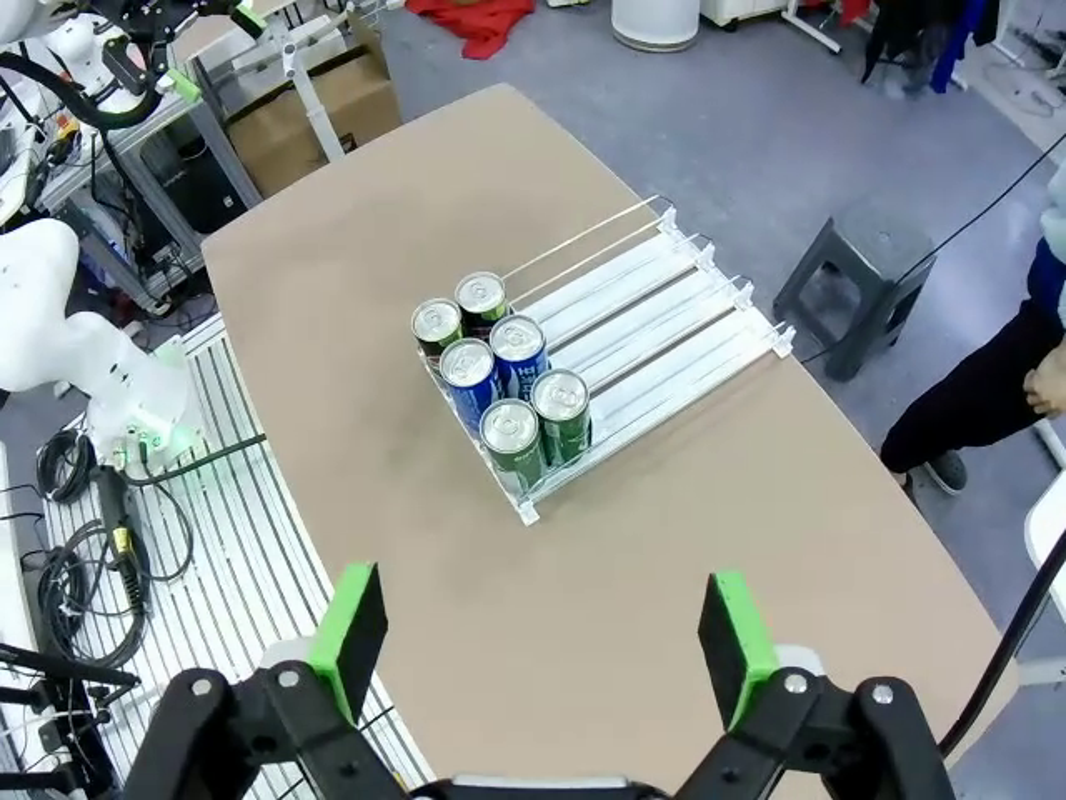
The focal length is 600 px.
Exceeds 7 centimetres in width: the green can seen at column 560, row 392?
no

So how far away from us is the green can seen at column 560, row 392 in this picture? Round it. Write numbers in words.
fifty-three centimetres

